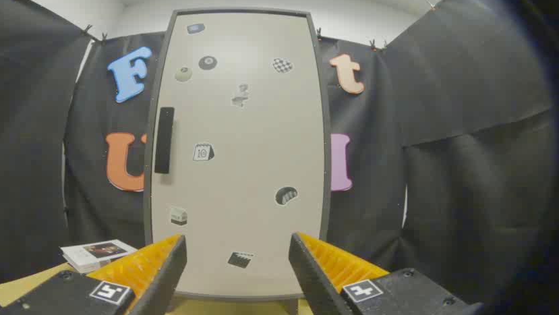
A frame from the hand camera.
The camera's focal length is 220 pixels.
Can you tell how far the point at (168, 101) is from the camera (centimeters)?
42.3
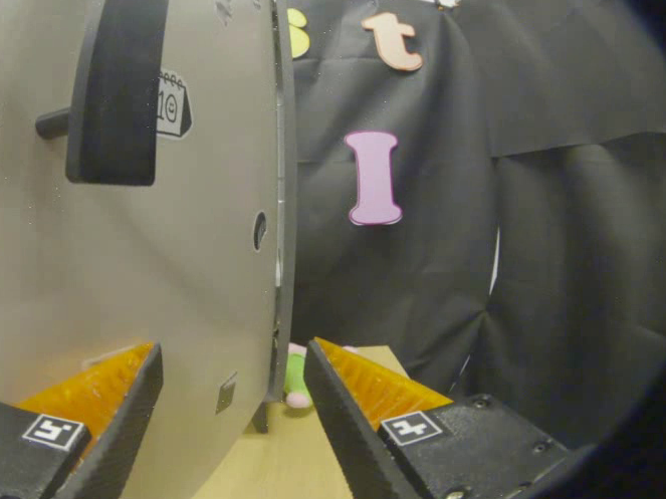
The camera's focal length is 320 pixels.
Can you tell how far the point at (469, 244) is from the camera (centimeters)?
93.7
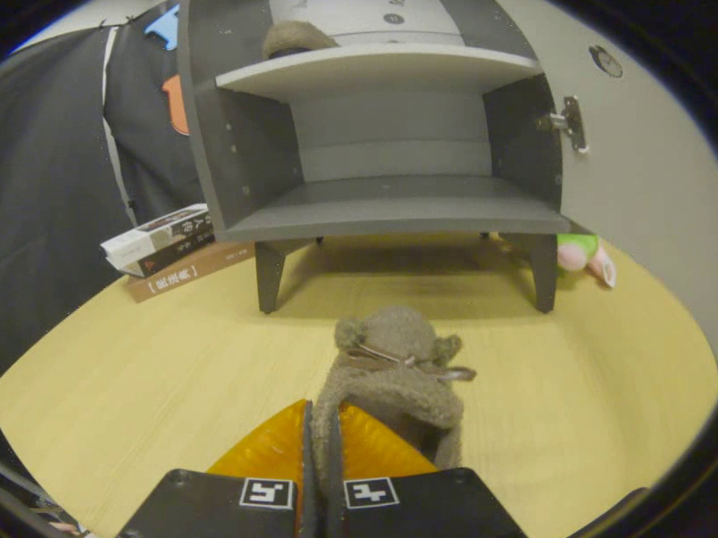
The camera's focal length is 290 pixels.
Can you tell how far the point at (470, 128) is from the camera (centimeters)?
42.5
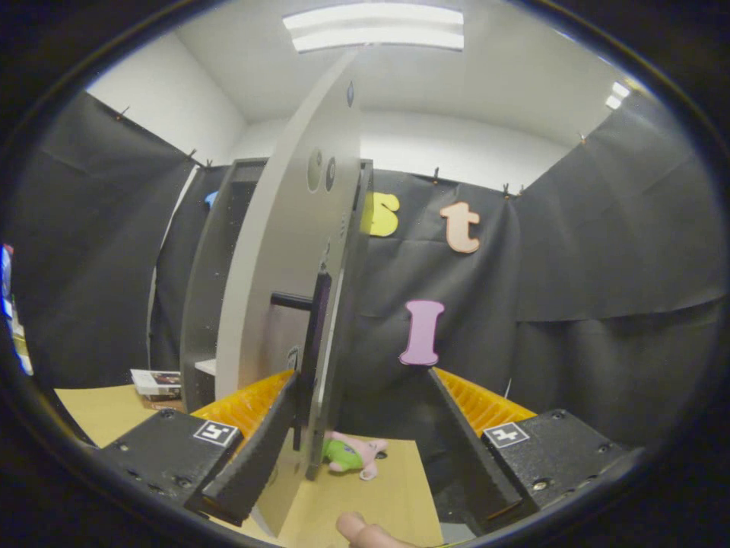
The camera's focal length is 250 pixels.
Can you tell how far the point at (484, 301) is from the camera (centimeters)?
90.4
